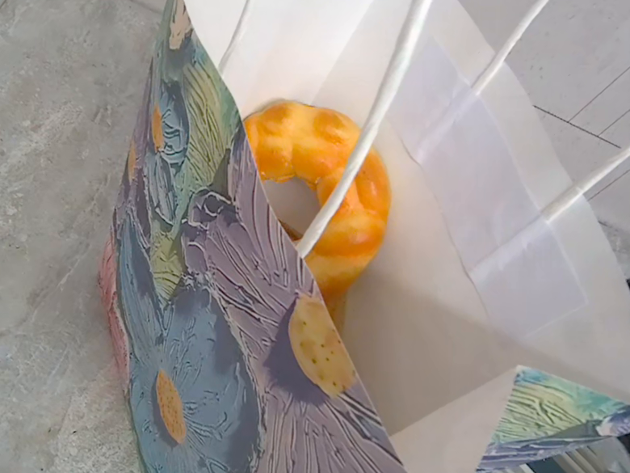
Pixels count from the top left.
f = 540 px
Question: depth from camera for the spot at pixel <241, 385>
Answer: 20.3 cm.

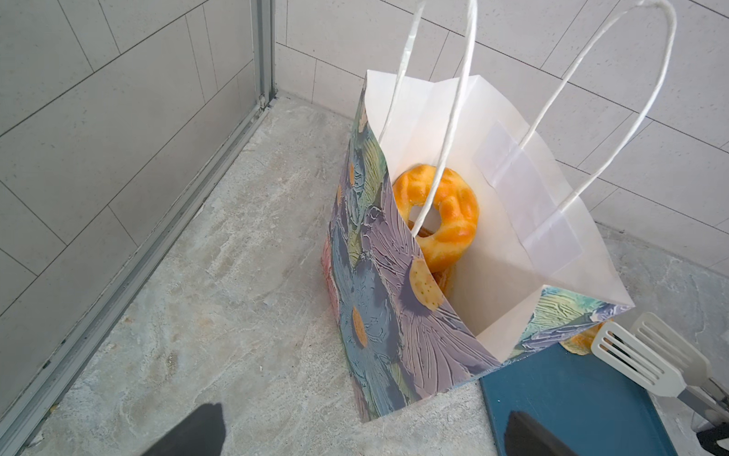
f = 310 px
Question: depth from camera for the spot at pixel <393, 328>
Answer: 22.0 cm.

